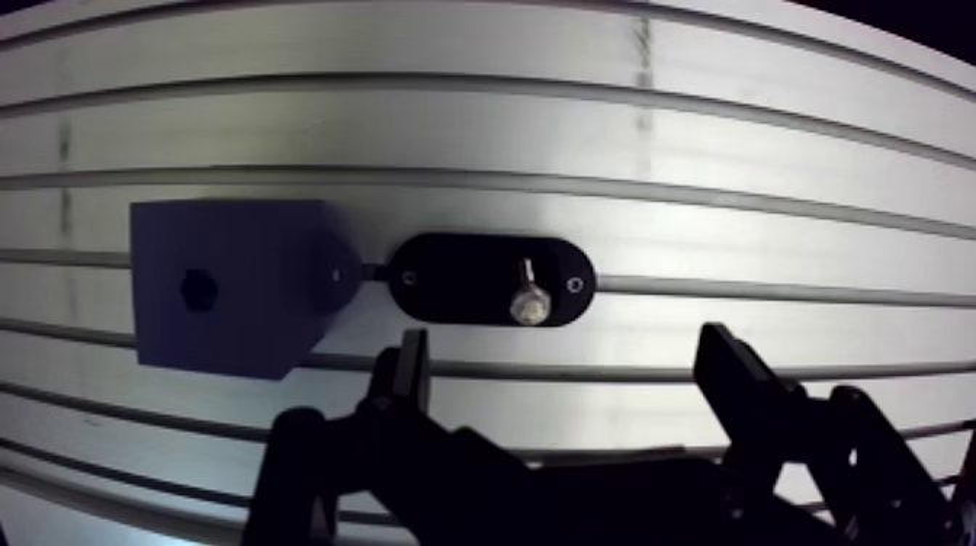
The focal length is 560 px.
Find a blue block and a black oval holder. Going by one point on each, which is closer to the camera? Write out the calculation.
Blue block: at (225, 307), depth: about 22.0 cm
Black oval holder: at (487, 279), depth: about 27.6 cm
Depths: 22.0 < 27.6
Answer: blue block
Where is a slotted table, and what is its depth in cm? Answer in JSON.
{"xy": [726, 176], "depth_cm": 27.7}
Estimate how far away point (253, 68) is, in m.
0.27
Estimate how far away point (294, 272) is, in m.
0.24
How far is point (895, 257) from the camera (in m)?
0.28
